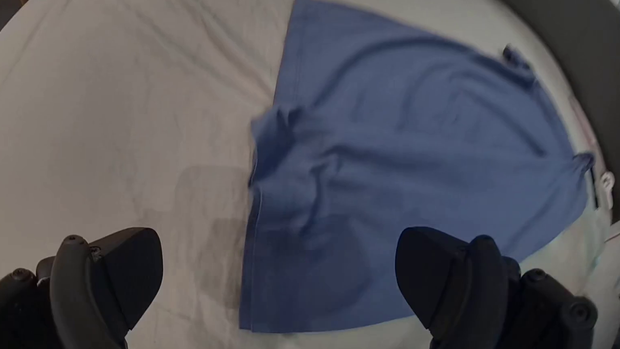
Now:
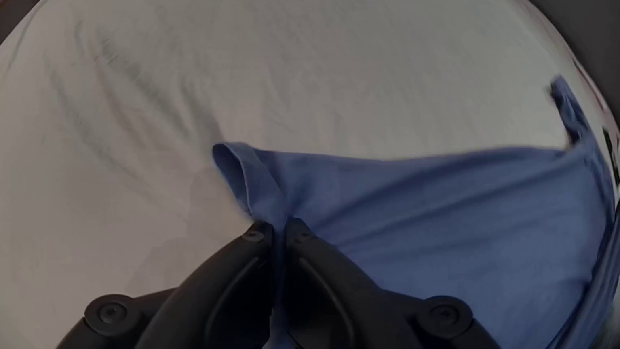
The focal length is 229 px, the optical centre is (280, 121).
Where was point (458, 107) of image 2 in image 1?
[454, 93]
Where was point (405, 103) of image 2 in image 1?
[421, 82]
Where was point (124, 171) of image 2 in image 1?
[239, 85]
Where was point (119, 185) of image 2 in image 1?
[235, 94]
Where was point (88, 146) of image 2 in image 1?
[200, 66]
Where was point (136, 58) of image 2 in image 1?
[234, 15]
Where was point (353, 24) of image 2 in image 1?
[390, 27]
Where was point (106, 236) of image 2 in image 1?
[223, 127]
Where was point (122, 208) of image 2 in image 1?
[239, 109]
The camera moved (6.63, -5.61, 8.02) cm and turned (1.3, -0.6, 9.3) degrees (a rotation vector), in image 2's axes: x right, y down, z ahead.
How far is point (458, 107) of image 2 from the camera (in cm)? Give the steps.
Same point in image 1: (454, 93)
Lens distortion: too large to triangulate
Estimated depth ≈ 16.7 cm
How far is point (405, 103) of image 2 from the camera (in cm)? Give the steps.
Same point in image 1: (421, 82)
Lens distortion: too large to triangulate
Estimated depth ≈ 16.7 cm
